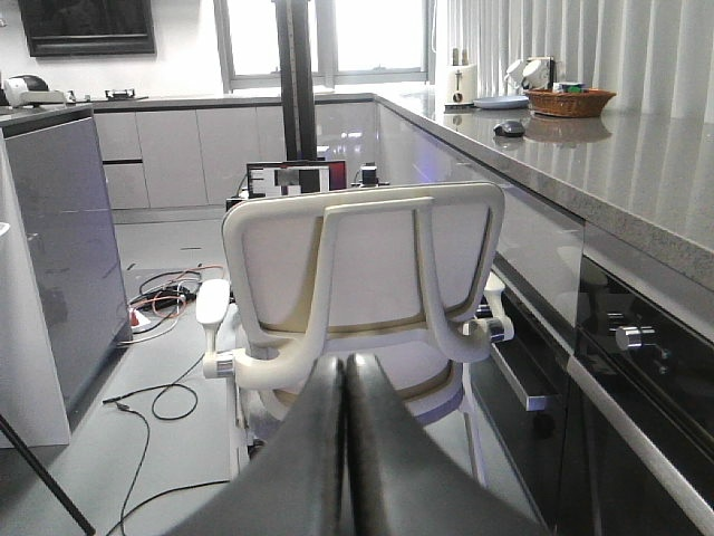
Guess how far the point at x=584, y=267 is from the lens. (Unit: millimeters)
It's about 847 millimeters away.
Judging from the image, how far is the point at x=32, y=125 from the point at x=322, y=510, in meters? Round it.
About 1.78 meters.
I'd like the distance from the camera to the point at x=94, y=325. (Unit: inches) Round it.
Maybe 76 inches.
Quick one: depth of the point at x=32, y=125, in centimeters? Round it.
It's about 157 centimeters away.
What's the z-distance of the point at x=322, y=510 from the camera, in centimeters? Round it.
The depth is 6 centimeters.
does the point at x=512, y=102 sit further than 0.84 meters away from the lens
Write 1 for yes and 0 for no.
1
